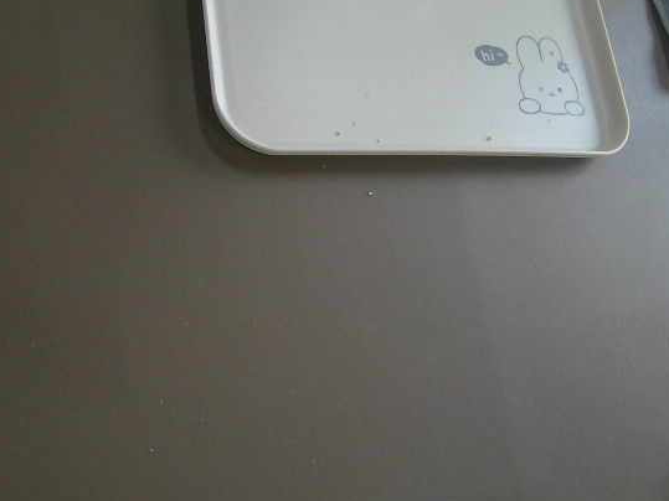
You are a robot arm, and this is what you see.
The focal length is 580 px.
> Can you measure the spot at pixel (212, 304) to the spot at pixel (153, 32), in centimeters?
around 15.7 cm
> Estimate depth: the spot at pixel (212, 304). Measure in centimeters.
around 30.0 cm
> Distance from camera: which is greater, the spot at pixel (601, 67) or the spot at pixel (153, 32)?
the spot at pixel (601, 67)
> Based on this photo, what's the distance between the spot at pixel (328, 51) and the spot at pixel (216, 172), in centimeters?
around 11.2 cm
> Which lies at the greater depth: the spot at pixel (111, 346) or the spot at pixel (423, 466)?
the spot at pixel (423, 466)
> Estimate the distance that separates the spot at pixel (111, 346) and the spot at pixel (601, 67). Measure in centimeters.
around 40.2 cm
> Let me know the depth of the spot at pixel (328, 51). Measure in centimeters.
around 36.4 cm
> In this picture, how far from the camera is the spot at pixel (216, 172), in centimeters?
around 31.8 cm
